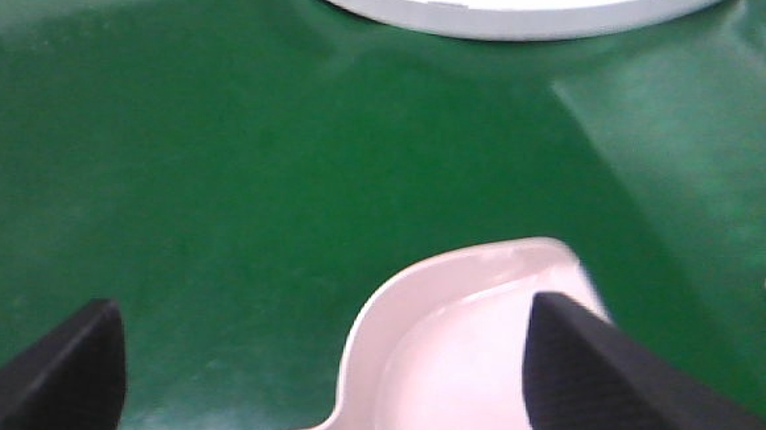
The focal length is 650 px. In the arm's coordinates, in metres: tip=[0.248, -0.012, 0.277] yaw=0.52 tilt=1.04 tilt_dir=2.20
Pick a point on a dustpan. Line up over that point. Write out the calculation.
Dustpan: at (489, 389)
Going straight down, the gripper lands: below the image
Error right in the image ≈ 0.053 m
Error up in the image ≈ 0.080 m
Image right, in the arm's axes = (cos(yaw), sin(yaw)) = (cos(0.52), sin(0.52)) = (0.868, 0.497)
Image up, in the arm's axes = (-sin(yaw), cos(yaw)) = (-0.497, 0.868)
Move = error right · image right + error up · image up = 0.053 · (0.868, 0.497) + 0.080 · (-0.497, 0.868) = (0.006, 0.096) m
Target = tip + move = (0.248, -0.012) + (0.006, 0.096) = (0.254, 0.084) m
Length of the move = √(0.006² + 0.096²) = 0.096 m
Lined up already (within 0.02 m)? 0.096 ≥ 0.02, so no
